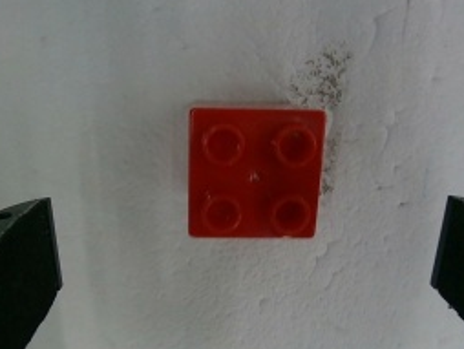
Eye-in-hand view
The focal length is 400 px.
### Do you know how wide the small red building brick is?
3.1 cm

